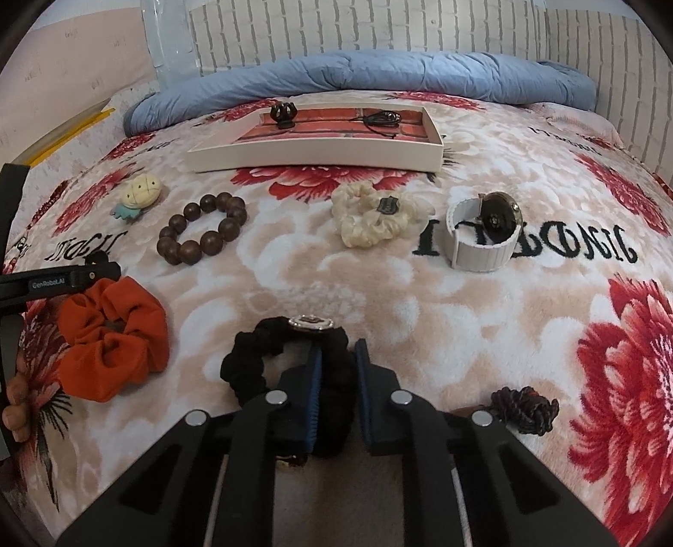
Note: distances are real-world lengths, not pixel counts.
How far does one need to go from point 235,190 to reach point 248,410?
0.851 ft

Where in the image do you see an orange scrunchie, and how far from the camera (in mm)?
(115, 340), 97 mm

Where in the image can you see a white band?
(483, 237)

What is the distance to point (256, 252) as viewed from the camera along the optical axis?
0.627 ft

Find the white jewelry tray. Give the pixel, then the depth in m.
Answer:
(311, 157), 0.284 m

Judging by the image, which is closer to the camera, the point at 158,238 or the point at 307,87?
the point at 158,238

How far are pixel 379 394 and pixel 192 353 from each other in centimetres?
10.7

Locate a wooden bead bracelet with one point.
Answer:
[203,230]

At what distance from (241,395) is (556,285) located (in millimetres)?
206

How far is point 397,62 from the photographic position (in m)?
0.66

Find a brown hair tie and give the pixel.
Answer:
(526, 409)

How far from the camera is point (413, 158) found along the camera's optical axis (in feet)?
0.85

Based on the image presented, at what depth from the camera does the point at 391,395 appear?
74 millimetres

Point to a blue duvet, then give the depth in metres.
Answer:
(358, 78), 0.689 metres

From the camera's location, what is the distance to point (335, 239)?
195 mm

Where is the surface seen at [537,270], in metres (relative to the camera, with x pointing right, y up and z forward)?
(0.146, 0.003, 0.153)

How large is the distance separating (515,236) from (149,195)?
1.235 ft

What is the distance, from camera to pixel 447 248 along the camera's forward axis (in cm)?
17.1

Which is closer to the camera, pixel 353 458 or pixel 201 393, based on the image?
pixel 353 458

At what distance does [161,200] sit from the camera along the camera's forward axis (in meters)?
0.29

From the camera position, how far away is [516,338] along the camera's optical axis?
118 millimetres

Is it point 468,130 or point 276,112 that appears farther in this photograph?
point 276,112

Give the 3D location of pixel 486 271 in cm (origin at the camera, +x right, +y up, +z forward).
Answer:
(10.0, 0.2, 15.7)
